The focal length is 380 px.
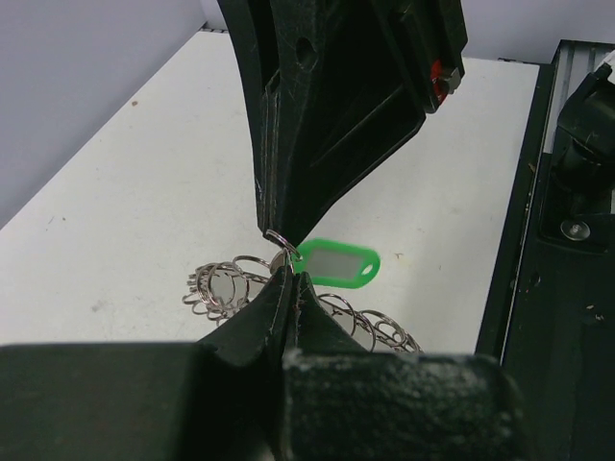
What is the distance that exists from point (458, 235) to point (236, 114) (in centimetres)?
42.2

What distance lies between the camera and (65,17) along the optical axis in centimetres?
60.1

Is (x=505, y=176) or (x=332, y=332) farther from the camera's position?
(x=505, y=176)

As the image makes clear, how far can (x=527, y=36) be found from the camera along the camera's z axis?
0.633 metres

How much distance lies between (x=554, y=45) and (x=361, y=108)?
68.9 centimetres

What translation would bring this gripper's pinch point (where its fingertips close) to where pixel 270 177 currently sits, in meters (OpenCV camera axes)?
(-0.009, -0.040, 0.001)

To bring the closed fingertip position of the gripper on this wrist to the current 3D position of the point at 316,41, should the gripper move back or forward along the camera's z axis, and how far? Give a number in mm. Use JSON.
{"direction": "back", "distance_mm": 41}

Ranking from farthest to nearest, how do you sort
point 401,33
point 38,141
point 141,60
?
point 141,60 → point 38,141 → point 401,33

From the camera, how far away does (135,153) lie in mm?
644

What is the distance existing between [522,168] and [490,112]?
4.63 inches

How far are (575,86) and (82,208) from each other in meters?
0.790

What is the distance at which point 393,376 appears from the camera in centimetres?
3.2

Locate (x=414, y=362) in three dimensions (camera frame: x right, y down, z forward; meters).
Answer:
(0.010, 0.011, 0.033)

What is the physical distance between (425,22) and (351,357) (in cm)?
12.7

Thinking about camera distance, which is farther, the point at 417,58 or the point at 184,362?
the point at 417,58

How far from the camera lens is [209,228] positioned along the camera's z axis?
530 mm

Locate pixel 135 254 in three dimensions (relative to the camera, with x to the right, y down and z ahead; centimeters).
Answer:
(-23.6, 2.7, 52.3)

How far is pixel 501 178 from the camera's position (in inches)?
19.76

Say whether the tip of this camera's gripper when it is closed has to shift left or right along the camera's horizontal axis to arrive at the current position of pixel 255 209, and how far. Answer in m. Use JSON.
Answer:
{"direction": "left", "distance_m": 0.066}

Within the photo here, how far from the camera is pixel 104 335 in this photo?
461mm

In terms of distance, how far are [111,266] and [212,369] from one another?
1.782 ft

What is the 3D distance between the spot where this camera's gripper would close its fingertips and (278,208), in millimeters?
28

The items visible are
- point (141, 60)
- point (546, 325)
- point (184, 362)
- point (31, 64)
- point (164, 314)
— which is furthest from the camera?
point (141, 60)

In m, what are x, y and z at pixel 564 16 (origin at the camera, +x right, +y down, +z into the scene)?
(0.410, -0.346, 0.592)

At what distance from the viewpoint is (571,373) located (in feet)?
1.185

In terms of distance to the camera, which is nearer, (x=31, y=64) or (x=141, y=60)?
(x=31, y=64)

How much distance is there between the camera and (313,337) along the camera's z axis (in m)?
0.082
